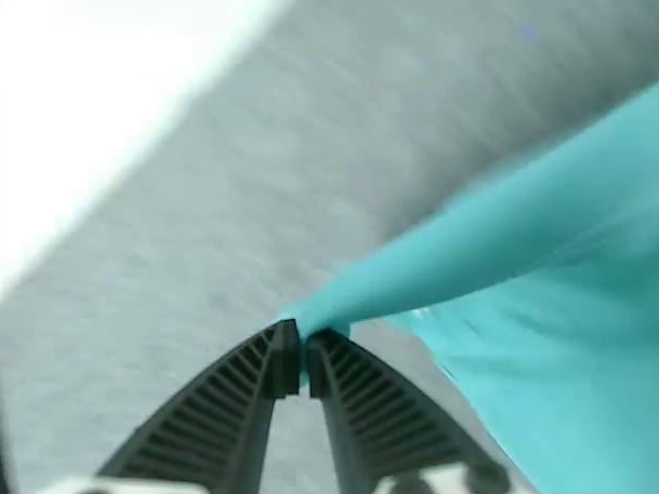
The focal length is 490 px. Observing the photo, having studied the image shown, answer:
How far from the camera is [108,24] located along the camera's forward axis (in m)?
0.407

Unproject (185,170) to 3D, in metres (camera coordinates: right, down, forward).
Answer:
(-0.137, -0.073, 0.465)

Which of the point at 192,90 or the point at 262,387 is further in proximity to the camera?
the point at 192,90

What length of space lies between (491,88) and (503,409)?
0.211 meters

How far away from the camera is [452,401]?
29.9 centimetres

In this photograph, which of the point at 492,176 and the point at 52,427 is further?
the point at 52,427

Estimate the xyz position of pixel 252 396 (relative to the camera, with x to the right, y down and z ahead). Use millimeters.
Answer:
(-16, 31, 100)

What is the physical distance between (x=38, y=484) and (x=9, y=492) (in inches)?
1.63

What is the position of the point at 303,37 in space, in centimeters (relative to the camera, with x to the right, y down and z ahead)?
(-2.2, -18.0, 42.3)

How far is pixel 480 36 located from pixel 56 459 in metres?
0.533

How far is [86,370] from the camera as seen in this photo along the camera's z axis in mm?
482

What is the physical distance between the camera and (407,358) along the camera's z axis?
33.1 cm

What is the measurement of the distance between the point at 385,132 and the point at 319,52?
0.100 metres

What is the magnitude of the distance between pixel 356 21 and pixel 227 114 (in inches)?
5.53

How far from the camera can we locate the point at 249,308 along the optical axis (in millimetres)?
403

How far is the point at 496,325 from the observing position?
10.99 inches

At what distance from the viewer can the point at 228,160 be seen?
441 millimetres

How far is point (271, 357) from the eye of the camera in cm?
11.4

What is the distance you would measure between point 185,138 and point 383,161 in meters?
0.211

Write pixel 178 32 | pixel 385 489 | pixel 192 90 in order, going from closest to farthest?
pixel 385 489
pixel 178 32
pixel 192 90

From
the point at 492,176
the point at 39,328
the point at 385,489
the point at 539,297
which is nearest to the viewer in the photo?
the point at 385,489

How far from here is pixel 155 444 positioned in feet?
0.282

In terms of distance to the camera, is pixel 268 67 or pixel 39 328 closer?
pixel 268 67
